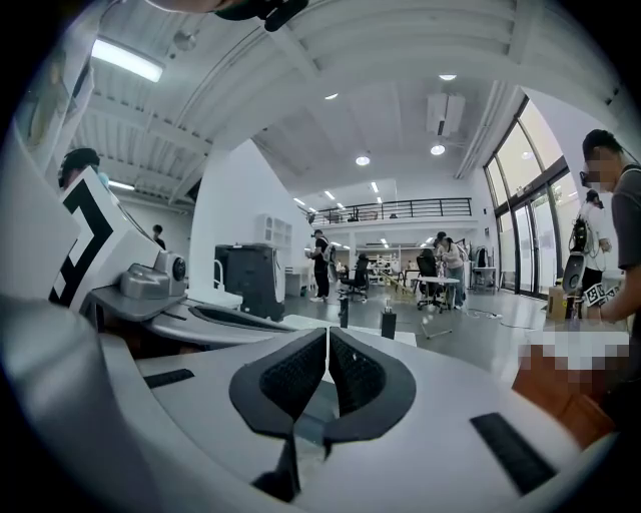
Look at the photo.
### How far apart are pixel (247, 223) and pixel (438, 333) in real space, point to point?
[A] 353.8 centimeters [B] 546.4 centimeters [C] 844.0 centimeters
A

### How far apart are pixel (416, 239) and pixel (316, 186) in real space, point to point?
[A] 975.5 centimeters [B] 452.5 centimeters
B

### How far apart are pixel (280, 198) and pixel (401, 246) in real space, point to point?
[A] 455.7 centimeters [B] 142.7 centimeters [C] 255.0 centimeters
A

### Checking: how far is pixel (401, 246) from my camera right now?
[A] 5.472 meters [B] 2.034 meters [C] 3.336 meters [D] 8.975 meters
A

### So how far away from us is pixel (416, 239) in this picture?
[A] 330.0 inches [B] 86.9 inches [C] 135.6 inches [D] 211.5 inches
D

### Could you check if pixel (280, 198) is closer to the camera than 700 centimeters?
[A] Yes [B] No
A

